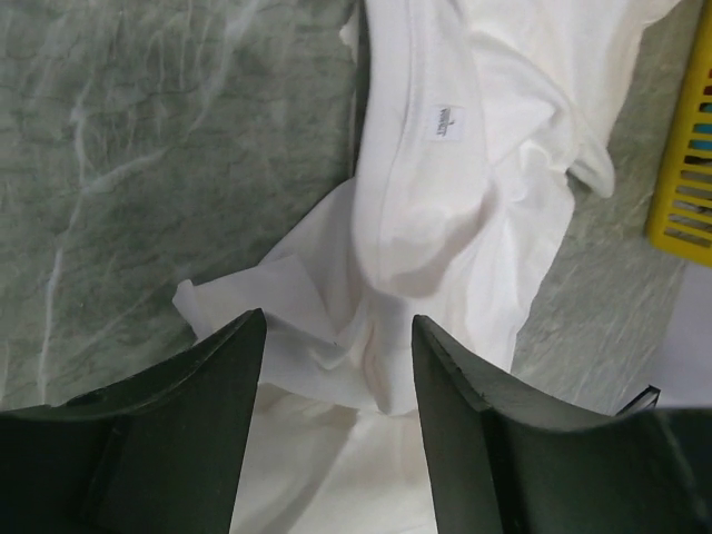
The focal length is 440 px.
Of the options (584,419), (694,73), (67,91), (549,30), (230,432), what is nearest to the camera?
(584,419)

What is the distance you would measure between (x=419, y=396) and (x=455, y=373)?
1.67 inches

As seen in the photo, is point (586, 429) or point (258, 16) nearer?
point (586, 429)

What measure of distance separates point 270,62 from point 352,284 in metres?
0.093

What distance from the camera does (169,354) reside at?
0.582 feet

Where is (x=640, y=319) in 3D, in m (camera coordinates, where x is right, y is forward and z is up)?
(0.361, 0.545, -0.063)

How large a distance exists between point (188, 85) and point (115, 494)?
0.442 ft

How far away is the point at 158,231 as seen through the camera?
16.1cm

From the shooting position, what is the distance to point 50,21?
0.125 metres

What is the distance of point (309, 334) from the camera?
0.567 feet

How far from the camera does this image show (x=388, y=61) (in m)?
0.169

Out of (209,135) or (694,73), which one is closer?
(209,135)

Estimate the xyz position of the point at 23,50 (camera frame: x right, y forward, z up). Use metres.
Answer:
(-0.095, 0.123, 0.063)

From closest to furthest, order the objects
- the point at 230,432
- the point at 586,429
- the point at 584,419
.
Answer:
1. the point at 586,429
2. the point at 584,419
3. the point at 230,432

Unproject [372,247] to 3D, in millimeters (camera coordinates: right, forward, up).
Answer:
(7, 183, 9)

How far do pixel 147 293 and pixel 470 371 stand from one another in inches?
4.98

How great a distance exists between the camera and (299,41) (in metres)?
0.171

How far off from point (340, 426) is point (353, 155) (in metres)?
0.123

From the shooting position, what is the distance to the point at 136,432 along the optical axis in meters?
0.064

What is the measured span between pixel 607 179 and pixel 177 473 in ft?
1.128

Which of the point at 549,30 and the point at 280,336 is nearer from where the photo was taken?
the point at 280,336

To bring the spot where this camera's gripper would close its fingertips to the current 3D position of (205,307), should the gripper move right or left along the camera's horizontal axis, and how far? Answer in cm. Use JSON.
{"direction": "left", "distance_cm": 5.1}

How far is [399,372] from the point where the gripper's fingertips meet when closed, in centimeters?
3.6

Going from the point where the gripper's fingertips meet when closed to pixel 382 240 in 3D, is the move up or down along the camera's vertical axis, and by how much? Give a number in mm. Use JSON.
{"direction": "up", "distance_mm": 30}

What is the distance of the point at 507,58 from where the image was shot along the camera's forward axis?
0.226 m

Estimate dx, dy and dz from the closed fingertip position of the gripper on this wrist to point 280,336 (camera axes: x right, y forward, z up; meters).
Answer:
(-0.022, 0.017, -0.008)

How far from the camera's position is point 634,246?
18.00 inches
